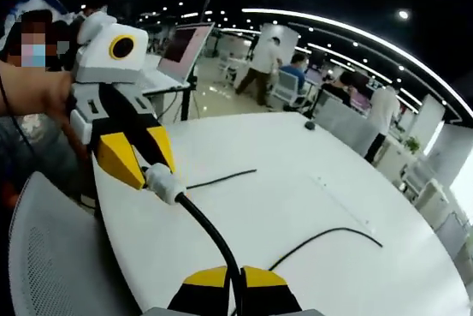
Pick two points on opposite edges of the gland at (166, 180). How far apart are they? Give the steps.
Physical size ≈ 1.7 cm
Opposite edges: (154, 193), (173, 174)
Size in pixels = √((173 − 154)² + (193 − 174)²) = 27 px
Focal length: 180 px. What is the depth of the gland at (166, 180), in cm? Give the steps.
Depth = focal length × physical size ÷ size in pixels = 180 × 1.7 ÷ 27 = 11.3 cm
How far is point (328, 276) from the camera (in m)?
0.31
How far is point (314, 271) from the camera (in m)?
0.31
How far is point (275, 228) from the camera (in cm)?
38.6
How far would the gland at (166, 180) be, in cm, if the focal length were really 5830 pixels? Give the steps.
Depth = focal length × physical size ÷ size in pixels = 5830 × 1.7 ÷ 27 = 367.1 cm
